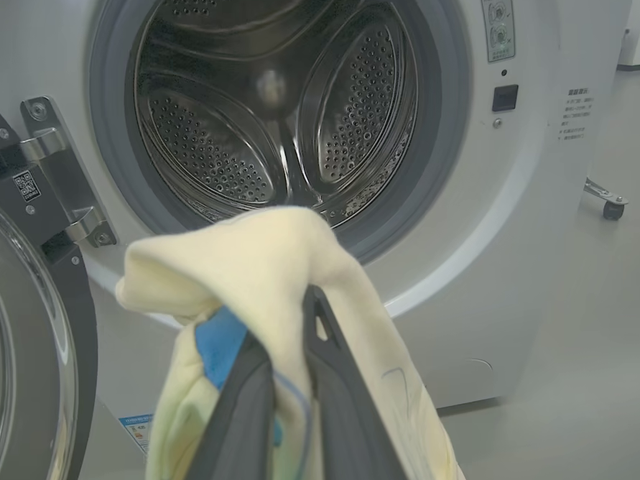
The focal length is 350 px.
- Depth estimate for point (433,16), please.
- 29.9 cm.
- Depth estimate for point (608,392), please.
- 63.2 cm.
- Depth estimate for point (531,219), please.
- 38.9 cm.
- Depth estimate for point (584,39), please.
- 30.0 cm.
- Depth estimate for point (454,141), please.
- 34.8 cm.
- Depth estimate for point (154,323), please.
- 36.3 cm.
